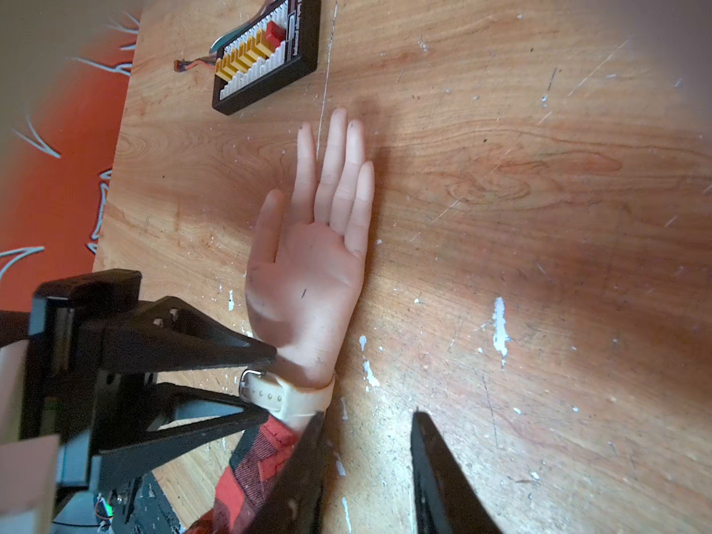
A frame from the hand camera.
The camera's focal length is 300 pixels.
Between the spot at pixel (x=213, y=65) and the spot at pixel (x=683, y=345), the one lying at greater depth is the spot at pixel (x=213, y=65).
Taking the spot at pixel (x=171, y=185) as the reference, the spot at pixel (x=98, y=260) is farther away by 17.0 centimeters.
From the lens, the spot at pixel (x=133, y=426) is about 16.9 centimeters away.
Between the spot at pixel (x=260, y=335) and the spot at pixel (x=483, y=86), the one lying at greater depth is the spot at pixel (x=260, y=335).
